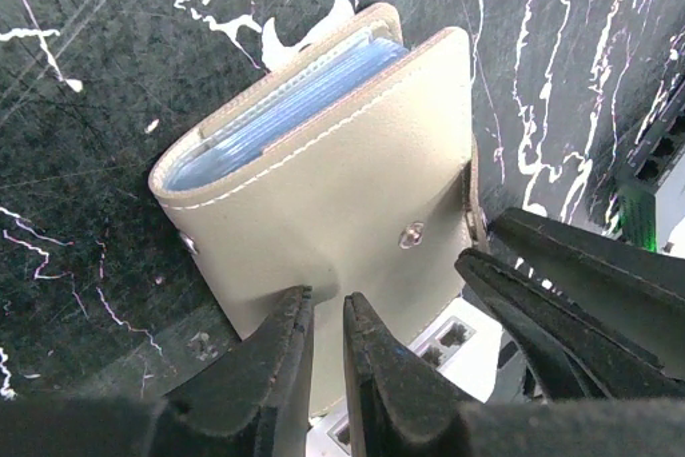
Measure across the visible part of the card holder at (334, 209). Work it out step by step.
Physical size ≈ 7.8 cm
Opposite edges: (217, 298), (471, 118)
Size in pixels = √((471 − 217)² + (298 − 118)²) = 311 px
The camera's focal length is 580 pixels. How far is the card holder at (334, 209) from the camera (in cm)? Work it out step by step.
Depth = focal length × physical size ÷ size in pixels = 580 × 7.8 ÷ 311 = 14.5 cm
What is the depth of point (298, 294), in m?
0.137
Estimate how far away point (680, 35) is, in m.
0.303
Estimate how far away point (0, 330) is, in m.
0.114
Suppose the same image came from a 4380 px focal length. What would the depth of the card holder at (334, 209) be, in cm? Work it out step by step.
Depth = focal length × physical size ÷ size in pixels = 4380 × 7.8 ÷ 311 = 109.9 cm
